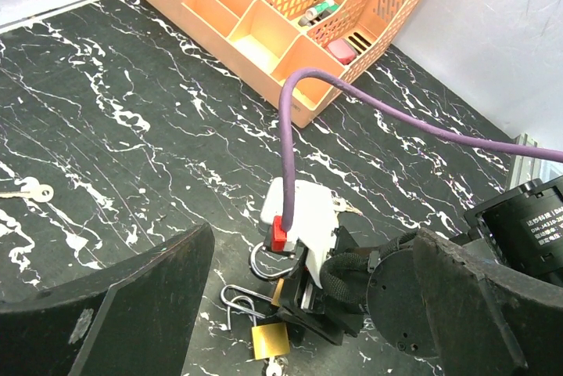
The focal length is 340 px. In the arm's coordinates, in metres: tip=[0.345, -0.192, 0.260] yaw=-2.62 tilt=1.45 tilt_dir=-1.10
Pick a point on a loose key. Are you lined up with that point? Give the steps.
Loose key: at (39, 193)
Where the gripper would land if it went straight down: (217, 326)
Error right in the picture ≈ -0.192 m
Error up in the picture ≈ 0.109 m
Picture right, in the arm's axes = (cos(yaw), sin(yaw)) = (cos(-2.62), sin(-2.62)) = (-0.867, -0.498)
Picture up, in the arm's axes = (-sin(yaw), cos(yaw)) = (0.498, -0.867)
Move = error right × picture right + error up × picture up = -0.192 × (-0.867, -0.498) + 0.109 × (0.498, -0.867) = (0.221, 0.001) m
Goal = tip + move = (0.345, -0.192) + (0.221, 0.001) = (0.566, -0.191) m
Distance to move = √(0.221² + 0.001²) = 0.221 m
Lined up (within 0.02 m)? 0.221 ≥ 0.02, so no
